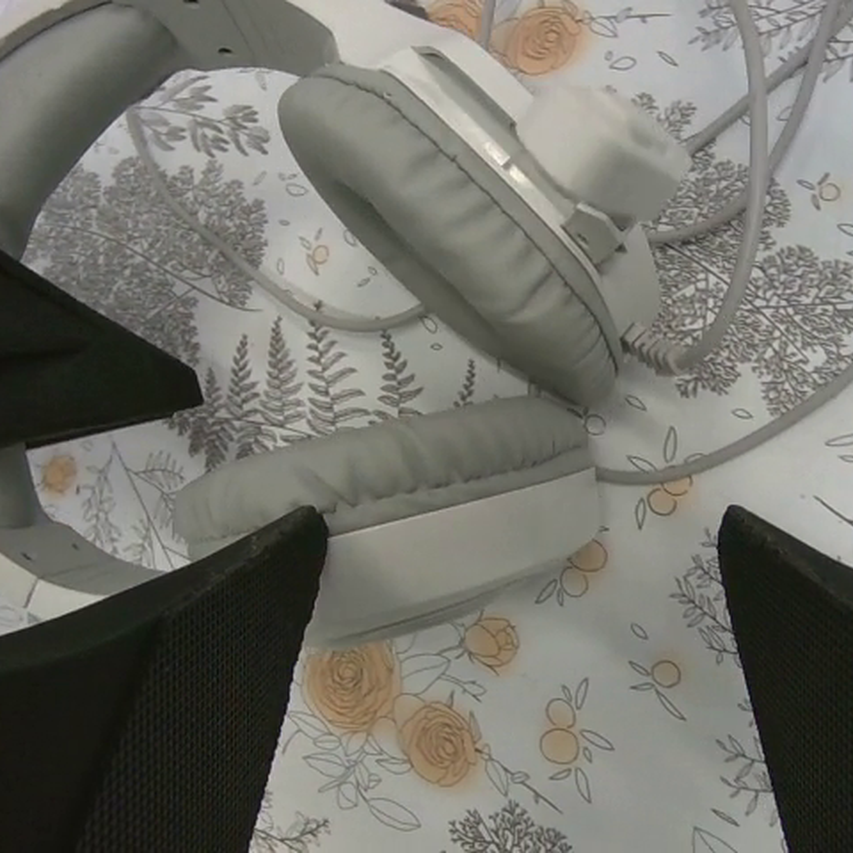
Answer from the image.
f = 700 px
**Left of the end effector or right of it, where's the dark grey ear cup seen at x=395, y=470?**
left

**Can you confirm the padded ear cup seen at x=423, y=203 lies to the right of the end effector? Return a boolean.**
false

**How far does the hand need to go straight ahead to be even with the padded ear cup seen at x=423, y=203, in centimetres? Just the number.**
5.3

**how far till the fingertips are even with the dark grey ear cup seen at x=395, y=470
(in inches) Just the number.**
0.4

